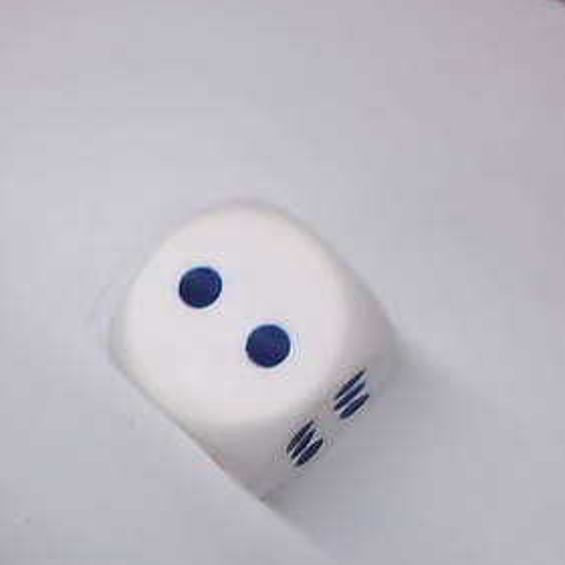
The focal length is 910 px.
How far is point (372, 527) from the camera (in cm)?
36.7
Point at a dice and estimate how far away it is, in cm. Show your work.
Pixel: (247, 329)
Edge pixels: (173, 421), (334, 253)
Size in the image = sqrt((334 - 173)**2 + (421 - 253)**2) = 233 px
Actual size ~ 8.0 cm
Depth = focal length * actual size / size in the image = 910 * 8.0 / 233 = 31.2 cm
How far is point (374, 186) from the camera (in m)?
0.409
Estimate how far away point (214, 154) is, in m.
0.429
